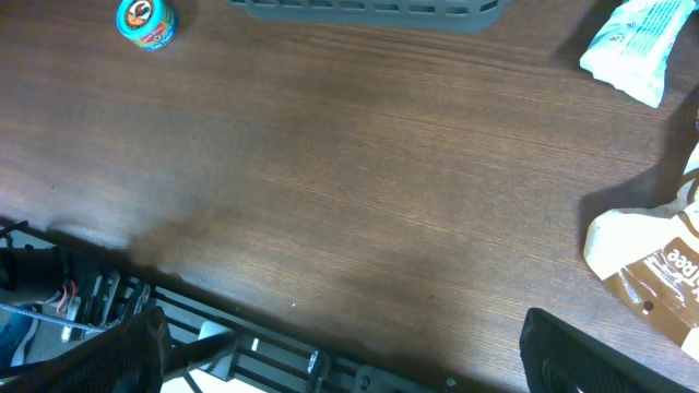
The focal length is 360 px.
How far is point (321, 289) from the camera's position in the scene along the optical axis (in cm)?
37.7

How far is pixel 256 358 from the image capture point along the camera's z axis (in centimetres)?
37.5

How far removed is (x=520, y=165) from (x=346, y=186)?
0.177 meters

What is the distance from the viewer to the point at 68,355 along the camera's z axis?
67mm

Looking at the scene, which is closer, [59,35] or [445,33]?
[445,33]

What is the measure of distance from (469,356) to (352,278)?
0.132 m

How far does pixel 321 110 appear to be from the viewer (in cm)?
41.4

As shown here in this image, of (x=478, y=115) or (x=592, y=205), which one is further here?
(x=478, y=115)

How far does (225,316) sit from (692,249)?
1.401ft

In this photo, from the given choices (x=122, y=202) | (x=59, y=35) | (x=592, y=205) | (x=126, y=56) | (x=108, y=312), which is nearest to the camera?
(x=592, y=205)

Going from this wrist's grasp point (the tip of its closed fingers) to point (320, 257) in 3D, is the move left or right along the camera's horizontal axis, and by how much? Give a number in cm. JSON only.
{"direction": "left", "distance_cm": 2.8}

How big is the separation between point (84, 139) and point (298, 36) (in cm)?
34.4

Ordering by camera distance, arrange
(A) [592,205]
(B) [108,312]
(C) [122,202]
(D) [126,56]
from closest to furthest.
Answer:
(A) [592,205] → (B) [108,312] → (C) [122,202] → (D) [126,56]

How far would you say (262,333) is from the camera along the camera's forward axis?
0.378m

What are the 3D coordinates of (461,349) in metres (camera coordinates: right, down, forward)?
(0.108, 0.145, 0.332)

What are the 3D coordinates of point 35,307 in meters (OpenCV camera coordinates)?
(-0.412, 0.148, 0.466)

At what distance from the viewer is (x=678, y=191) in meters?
0.294

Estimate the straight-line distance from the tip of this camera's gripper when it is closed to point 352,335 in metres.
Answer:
0.287

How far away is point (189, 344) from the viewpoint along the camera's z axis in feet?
1.098

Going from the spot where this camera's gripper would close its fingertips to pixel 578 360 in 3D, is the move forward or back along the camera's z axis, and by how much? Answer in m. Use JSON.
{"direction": "back", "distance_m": 0.023}

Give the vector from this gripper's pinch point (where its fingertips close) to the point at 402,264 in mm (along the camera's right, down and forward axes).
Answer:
(57, 35, 265)

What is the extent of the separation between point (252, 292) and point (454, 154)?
266mm

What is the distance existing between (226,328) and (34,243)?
0.305m

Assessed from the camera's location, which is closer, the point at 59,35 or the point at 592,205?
the point at 592,205

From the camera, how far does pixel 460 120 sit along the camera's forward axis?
0.369 meters

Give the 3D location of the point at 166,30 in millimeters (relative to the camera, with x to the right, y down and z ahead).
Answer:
(-246, -227, 481)

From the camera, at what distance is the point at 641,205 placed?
31.3 cm
